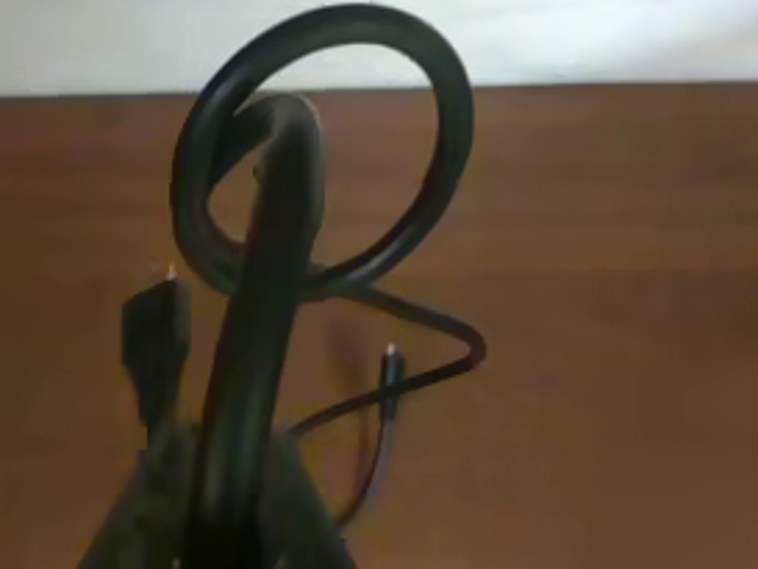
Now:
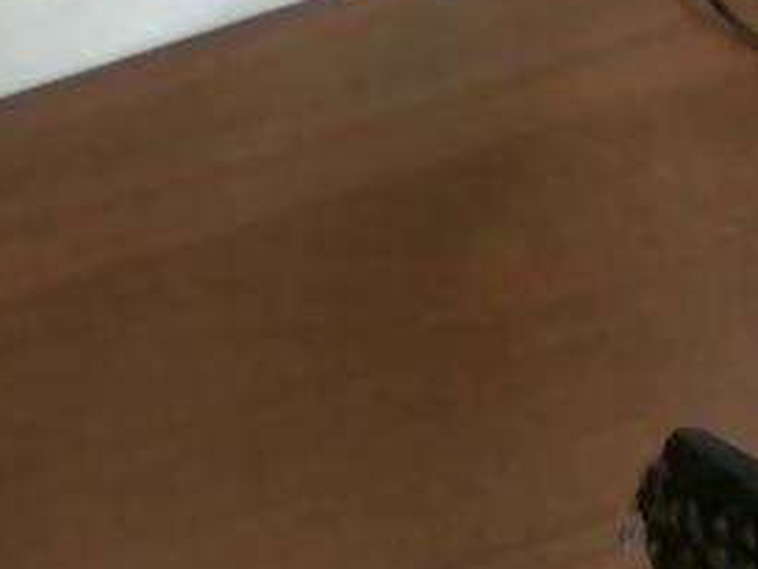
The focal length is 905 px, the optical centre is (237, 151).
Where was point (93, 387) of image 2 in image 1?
[353, 386]
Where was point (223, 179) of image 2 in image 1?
[511, 227]
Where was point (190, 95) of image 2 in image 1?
[488, 140]
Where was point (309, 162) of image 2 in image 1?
[599, 235]
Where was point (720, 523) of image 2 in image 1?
on the gripper
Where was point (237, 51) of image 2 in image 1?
[539, 113]
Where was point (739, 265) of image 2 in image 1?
out of view
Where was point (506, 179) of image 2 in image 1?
out of view
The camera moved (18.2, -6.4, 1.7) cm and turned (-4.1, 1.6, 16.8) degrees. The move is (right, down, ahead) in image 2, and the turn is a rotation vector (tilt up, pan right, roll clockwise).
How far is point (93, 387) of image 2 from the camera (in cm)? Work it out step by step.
Same point in image 1: (353, 386)
Lens distortion: small
Without the rotation = (353, 386) rotated by (4.1, -1.6, -16.8) degrees = (379, 279)
Disparity in x = 379 - 93 = 286 px
Pixels from centre = 379 - 237 = 142 px
Depth = (focal length * move right - pixels from centre * move ahead) / disparity = (905 * 18.2 - 142 * 1.7) / 286 = (16471 - 241.4) / 286 = 16229.6 / 286 = 56.7 cm
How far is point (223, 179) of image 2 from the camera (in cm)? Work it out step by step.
Same point in image 1: (511, 227)
Lens distortion: small
Without the rotation = (511, 227) rotated by (4.1, -1.6, -16.8) degrees = (485, 85)
Disparity in x = 485 - 223 = 262 px
Pixels from centre = 485 - 237 = 248 px
Depth = (focal length * move right - pixels from centre * move ahead) / disparity = (905 * 18.2 - 248 * 1.7) / 262 = (16471 - 421.6) / 262 = 16049.4 / 262 = 61.3 cm
